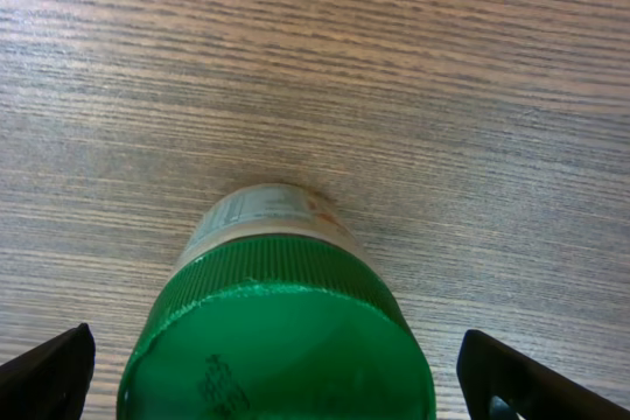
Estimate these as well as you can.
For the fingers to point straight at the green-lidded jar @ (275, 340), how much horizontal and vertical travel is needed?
0.0 centimetres to the right, 2.1 centimetres up
